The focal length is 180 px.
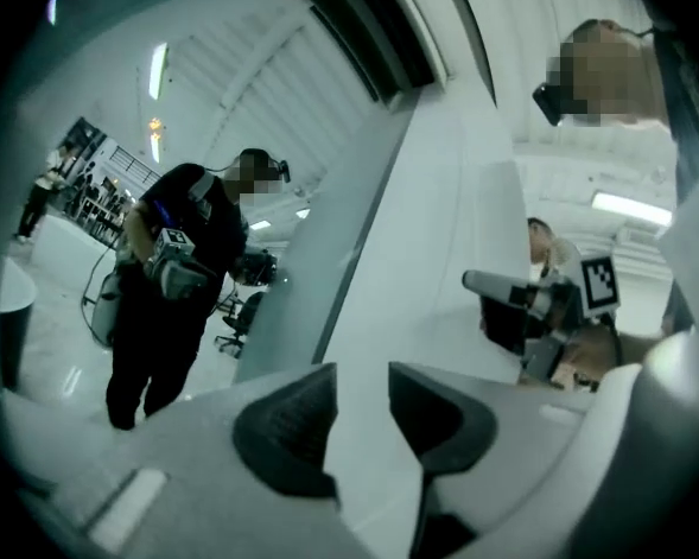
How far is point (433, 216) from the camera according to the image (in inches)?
14.54

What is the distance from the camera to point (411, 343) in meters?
0.30

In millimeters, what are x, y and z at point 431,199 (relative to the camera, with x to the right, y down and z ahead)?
(199, -194, 390)

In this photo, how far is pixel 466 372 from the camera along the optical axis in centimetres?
23.2

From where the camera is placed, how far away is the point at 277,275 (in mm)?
620

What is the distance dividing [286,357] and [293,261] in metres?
0.31

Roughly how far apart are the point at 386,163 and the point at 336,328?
55.2 cm

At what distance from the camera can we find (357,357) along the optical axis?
0.34 metres

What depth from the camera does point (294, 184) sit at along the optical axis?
2524 mm

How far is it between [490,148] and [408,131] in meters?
0.35

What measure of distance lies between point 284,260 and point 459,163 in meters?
0.64

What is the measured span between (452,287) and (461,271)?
0.118 ft

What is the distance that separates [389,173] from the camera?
509mm

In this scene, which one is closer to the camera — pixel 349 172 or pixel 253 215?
pixel 349 172

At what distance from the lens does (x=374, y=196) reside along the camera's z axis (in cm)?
50.0

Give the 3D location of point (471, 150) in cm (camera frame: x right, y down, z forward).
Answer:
(34.3, -36.6, 37.5)

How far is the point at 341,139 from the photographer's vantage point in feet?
5.36

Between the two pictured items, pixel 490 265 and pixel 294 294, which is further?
pixel 294 294

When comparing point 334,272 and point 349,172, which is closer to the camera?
point 334,272

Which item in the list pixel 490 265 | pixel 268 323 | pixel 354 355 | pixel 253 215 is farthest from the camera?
pixel 253 215

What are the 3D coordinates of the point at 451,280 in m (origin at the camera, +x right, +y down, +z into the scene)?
(0.187, 0.003, 0.301)

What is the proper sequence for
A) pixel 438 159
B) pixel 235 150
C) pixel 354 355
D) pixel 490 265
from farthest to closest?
pixel 235 150 → pixel 438 159 → pixel 354 355 → pixel 490 265

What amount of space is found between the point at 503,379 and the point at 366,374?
0.775 feet
